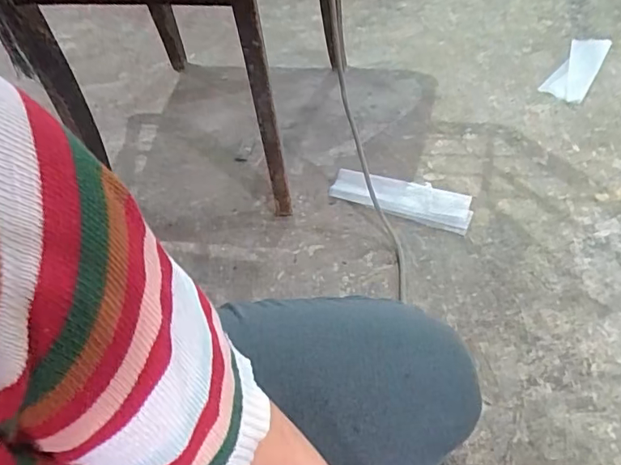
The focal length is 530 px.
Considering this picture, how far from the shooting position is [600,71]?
1075mm

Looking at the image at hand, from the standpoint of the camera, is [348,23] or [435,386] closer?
[435,386]

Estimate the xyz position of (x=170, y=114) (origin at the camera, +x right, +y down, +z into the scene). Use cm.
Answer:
(-27.2, -23.1, 104.2)

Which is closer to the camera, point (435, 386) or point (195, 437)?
point (195, 437)

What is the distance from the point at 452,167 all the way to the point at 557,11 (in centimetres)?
62.6

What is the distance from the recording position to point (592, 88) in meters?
1.047

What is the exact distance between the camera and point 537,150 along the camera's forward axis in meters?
0.946

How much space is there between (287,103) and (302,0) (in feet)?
1.242

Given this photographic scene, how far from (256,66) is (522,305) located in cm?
49.8

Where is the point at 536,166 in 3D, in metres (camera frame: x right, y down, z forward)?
(0.406, -0.119, 0.920)

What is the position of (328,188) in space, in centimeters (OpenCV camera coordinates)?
(3.2, -7.9, 93.0)

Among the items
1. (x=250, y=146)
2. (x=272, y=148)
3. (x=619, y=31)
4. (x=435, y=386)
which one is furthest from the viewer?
(x=619, y=31)

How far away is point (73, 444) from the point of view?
19.4cm

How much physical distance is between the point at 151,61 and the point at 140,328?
3.522 feet

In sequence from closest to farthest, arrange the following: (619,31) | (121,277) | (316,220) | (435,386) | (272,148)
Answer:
(121,277)
(435,386)
(272,148)
(316,220)
(619,31)

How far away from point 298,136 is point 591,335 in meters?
0.606

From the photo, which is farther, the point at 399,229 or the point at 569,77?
the point at 569,77

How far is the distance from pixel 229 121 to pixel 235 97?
83 mm

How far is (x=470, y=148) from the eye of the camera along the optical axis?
0.971 metres

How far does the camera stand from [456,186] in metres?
0.901

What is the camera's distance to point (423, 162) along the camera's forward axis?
959 mm

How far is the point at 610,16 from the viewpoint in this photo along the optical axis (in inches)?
48.45

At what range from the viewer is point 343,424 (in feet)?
1.112
